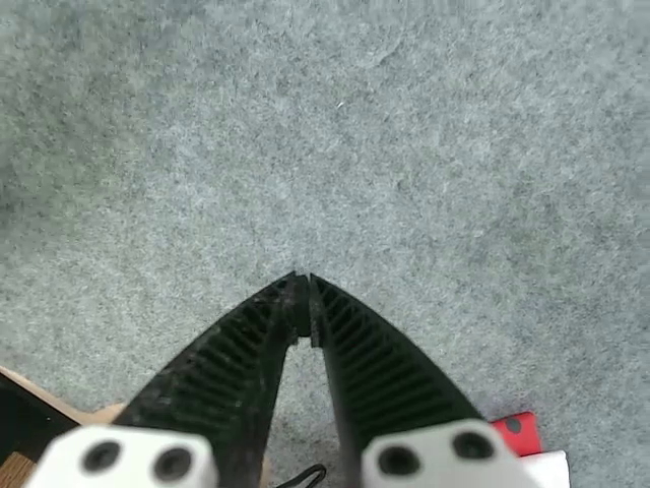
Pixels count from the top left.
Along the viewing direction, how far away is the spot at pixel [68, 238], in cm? Depth: 26 centimeters.
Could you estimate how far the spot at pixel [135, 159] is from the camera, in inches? 10 inches from the camera.
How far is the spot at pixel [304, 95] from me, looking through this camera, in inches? Estimated at 10 inches.
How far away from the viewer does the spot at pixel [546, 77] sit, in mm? That's 246 millimeters.
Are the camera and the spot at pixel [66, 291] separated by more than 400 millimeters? Nope
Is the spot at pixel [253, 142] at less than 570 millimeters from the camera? Yep
